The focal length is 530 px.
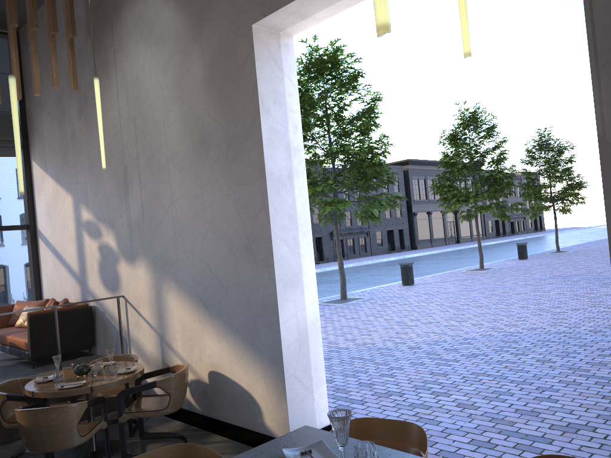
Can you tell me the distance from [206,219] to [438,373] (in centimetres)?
382

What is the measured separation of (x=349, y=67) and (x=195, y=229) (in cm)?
1079

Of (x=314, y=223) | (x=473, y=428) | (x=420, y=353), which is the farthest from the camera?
(x=314, y=223)

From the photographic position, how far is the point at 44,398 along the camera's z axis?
186 inches

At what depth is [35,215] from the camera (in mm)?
9031

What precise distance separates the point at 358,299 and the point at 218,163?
35.7 ft

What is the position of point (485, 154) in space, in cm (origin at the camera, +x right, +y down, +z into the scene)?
(703, -290, 2069)

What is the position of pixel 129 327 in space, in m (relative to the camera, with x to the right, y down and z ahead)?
(-2.24, 1.25, 6.71)

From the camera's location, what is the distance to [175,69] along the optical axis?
18.4ft

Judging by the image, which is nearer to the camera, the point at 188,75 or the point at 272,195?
the point at 272,195

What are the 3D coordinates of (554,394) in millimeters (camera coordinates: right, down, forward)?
(2716, 1810, 5784)

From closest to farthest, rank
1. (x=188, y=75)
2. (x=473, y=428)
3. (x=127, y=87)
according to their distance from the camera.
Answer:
(x=473, y=428) < (x=188, y=75) < (x=127, y=87)

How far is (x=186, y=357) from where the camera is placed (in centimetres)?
576

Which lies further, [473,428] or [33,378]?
[33,378]

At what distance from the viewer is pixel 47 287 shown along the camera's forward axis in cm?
880

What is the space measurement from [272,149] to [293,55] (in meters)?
0.98

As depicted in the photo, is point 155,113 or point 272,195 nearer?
point 272,195

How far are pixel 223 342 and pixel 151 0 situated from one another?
12.5 feet

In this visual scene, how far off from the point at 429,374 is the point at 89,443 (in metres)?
4.19

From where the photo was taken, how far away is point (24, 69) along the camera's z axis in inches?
355

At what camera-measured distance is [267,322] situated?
15.5ft

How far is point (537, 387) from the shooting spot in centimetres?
606

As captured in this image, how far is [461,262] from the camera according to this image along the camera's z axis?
93.1 feet
